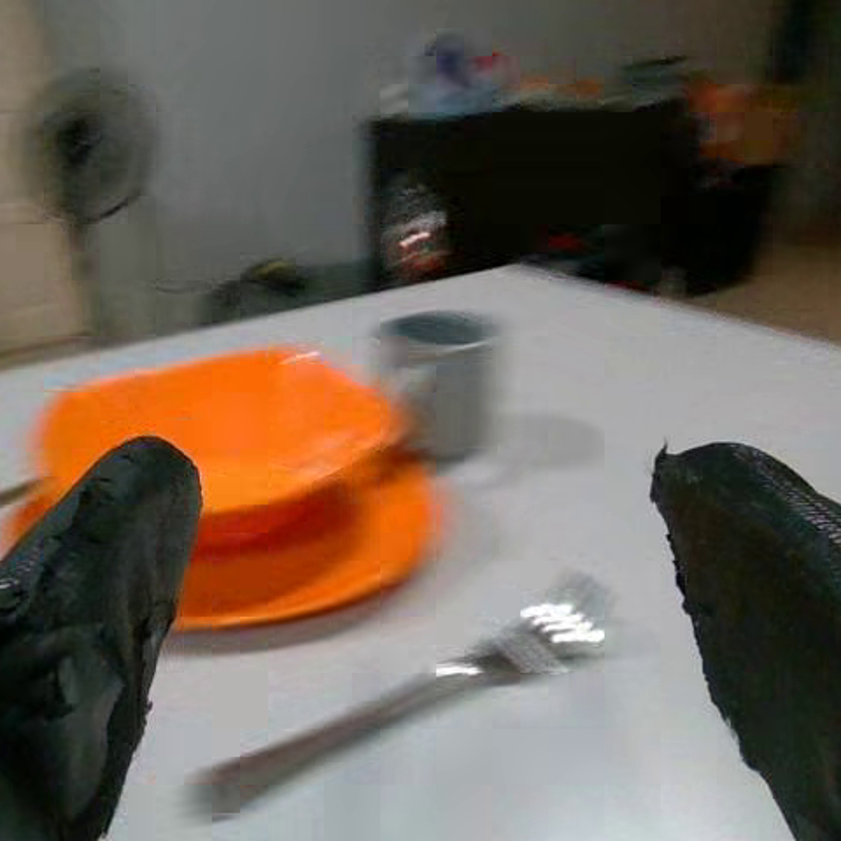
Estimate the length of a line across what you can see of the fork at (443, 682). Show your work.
True size ≈ 20.7 cm
Edges: (196, 800), (607, 605)
Apparent size = √((607 − 196)² + (800 − 605)²) = 455 px
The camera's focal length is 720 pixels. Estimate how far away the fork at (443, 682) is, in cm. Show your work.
Depth = focal length × true size / apparent size = 720 × 20.7 / 455 = 32.8 cm
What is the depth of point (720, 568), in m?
0.084
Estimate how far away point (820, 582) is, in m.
0.067
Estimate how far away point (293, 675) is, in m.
0.327
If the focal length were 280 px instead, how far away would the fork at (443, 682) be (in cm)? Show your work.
Depth = focal length × true size / apparent size = 280 × 20.7 / 455 = 12.7 cm
